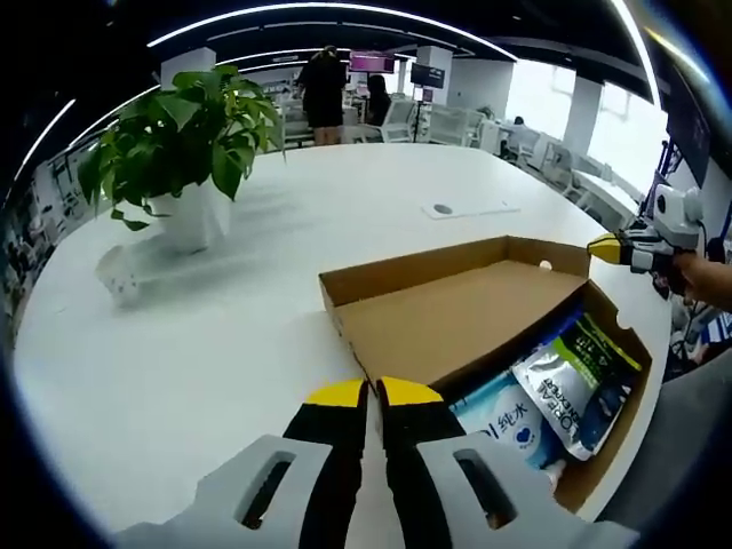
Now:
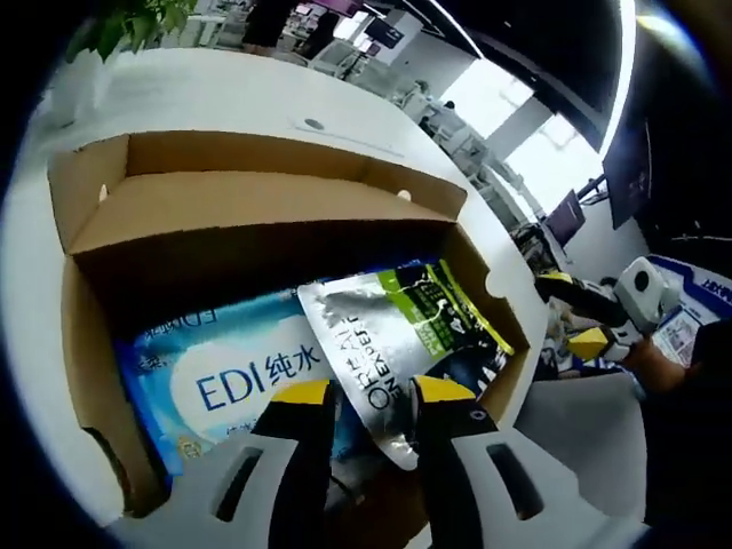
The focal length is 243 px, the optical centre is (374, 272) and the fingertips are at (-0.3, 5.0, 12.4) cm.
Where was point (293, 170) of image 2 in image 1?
[459, 270]
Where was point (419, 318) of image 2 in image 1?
[580, 365]
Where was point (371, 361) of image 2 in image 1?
[560, 401]
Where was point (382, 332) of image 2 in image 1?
[562, 381]
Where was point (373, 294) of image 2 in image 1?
[552, 358]
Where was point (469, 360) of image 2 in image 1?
[613, 384]
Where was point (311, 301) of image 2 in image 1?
[521, 375]
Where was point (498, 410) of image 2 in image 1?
[631, 415]
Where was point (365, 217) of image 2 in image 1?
[540, 316]
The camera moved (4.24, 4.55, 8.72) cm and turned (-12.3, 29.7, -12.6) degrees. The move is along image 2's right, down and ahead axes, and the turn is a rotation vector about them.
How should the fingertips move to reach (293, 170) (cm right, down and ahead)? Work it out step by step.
In image 1: (459, 270)
Lens distortion: too large to triangulate
Estimated depth ≈ 24.1 cm
Right of the camera ≈ -9.0 cm
Down from the camera ≈ -11.2 cm
From the fingertips = (right, down, depth) - fingertips = (-9.0, -11.2, 24.1) - (-0.3, 5.0, 12.4) = (-8.7, -16.2, 11.7) cm
Between the fingers? no
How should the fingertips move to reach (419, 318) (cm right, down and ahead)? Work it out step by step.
In image 1: (580, 365)
Lens distortion: too large to triangulate
Estimated depth ≈ 16.8 cm
Right of the camera = (x - centre x) × depth / focal length = (419 - 374) × 16.8 / 243 = 3.1 cm
Down from the camera = (y - centre y) × depth / focal length = (318 - 272) × 16.8 / 243 = 3.2 cm
From the fingertips = (right, down, depth) - fingertips = (3.1, 3.2, 16.8) - (-0.3, 5.0, 12.4) = (3.4, -1.8, 4.4) cm
Between the fingers? no
